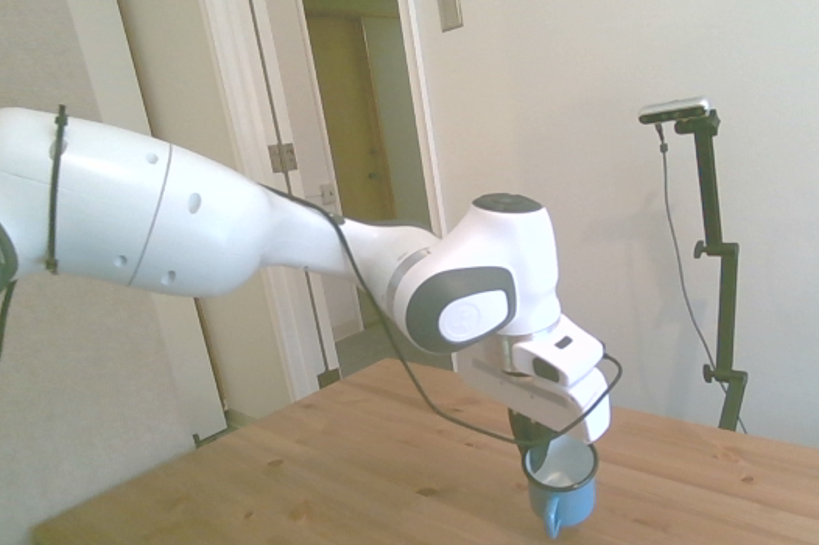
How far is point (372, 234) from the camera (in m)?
0.632
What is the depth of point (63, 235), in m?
0.388
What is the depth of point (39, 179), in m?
0.375
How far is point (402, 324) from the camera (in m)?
0.572
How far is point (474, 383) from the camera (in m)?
0.746
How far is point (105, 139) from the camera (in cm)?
40.1
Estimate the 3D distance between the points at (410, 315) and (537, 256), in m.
0.134
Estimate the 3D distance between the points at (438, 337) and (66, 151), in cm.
30.7
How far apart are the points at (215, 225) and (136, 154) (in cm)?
6.5
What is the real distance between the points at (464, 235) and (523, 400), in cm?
21.8
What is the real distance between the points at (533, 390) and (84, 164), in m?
0.459
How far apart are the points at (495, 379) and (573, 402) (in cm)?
11.4
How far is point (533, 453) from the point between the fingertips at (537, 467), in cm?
3.6
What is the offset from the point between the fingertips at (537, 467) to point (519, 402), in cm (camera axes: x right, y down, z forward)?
-2.7, -9.1, -6.2
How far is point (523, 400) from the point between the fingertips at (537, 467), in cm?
11.9
